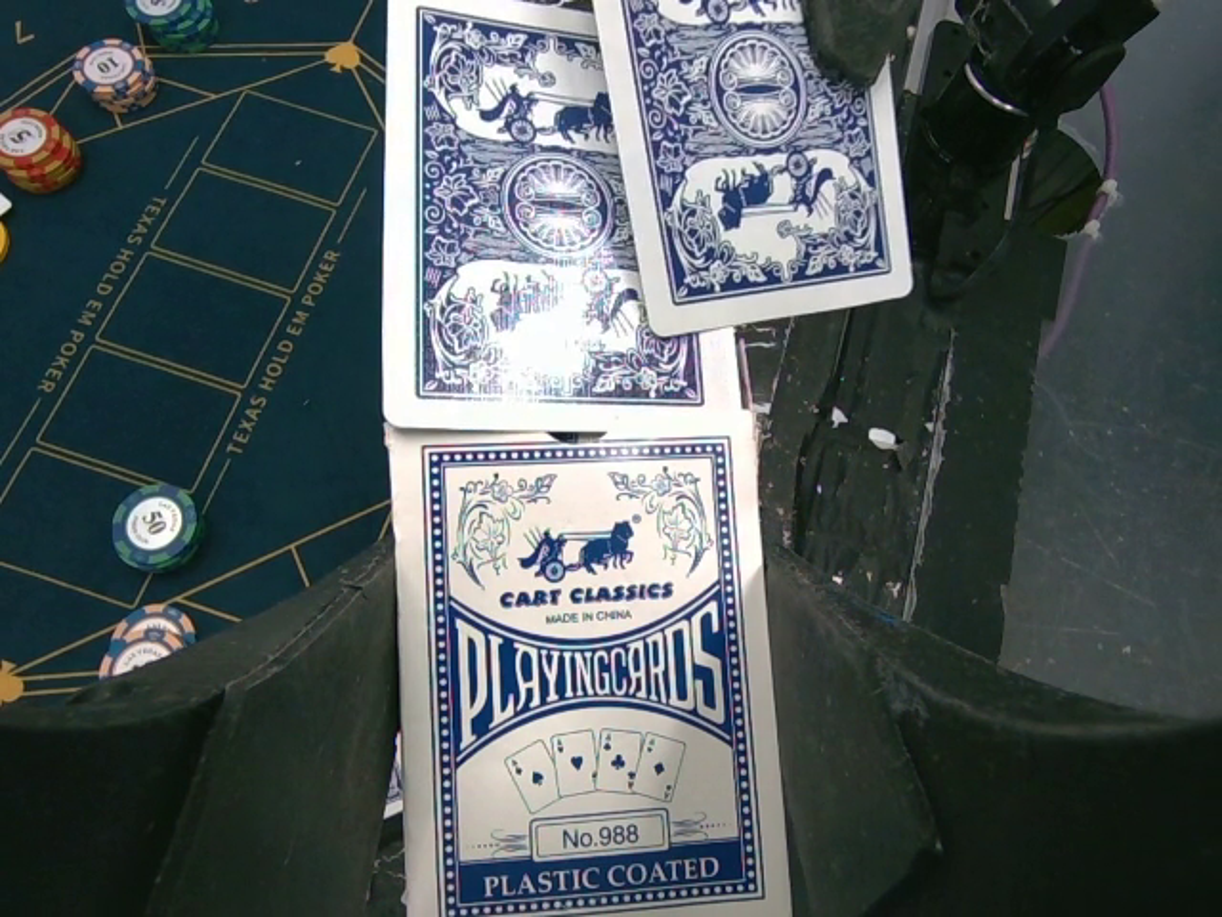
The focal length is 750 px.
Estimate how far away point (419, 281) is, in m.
0.132
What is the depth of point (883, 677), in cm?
8.3
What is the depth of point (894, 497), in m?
0.430
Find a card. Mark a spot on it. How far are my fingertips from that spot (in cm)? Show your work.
Where the fingertips would meet: at (587, 556), depth ~ 14.9 cm
Card: at (766, 191), depth ~ 14.3 cm
Forward = object depth - fingertip depth = 14.3 - 14.9 = -0.6 cm
Right of the fingertips ~ 3.4 cm
Down from the fingertips ~ -7.1 cm
Straight-line distance = sqrt(forward**2 + right**2 + down**2) = sqrt((-0.6)**2 + 3.4**2 + (-7.1)**2) = 7.9 cm
